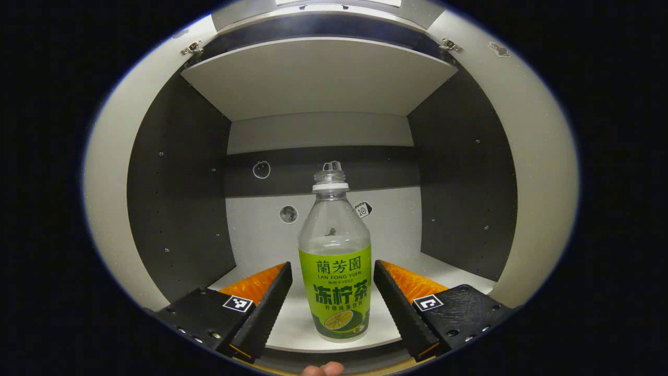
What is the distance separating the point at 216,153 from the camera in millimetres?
289

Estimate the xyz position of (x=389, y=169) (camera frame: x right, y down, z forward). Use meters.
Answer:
(0.128, -0.053, 0.361)

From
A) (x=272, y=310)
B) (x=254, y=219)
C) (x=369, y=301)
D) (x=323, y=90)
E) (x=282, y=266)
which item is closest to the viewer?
(x=272, y=310)

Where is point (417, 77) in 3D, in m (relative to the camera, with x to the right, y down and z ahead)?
(0.158, -0.242, 0.214)

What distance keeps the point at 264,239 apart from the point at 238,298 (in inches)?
11.07

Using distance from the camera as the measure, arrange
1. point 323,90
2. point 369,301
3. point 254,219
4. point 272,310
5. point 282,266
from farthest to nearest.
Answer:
point 254,219
point 323,90
point 282,266
point 369,301
point 272,310

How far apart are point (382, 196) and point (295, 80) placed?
32.2cm

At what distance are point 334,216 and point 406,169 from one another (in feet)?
1.005

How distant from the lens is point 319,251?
0.108 metres

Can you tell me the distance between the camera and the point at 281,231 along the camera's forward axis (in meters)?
0.334

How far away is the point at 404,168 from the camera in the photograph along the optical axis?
365mm

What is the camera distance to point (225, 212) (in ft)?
1.055

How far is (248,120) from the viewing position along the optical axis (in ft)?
1.104

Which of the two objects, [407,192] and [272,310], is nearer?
[272,310]

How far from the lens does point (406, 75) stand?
21.4 cm

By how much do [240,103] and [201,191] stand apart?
0.724 ft

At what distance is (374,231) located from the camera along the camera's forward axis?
1.160ft

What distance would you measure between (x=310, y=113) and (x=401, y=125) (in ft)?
0.759

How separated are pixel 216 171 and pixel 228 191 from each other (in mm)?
60

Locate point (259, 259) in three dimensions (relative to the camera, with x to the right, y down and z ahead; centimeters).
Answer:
(-17.0, 18.1, 32.7)

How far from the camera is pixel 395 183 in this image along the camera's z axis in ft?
1.187

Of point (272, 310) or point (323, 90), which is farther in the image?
point (323, 90)
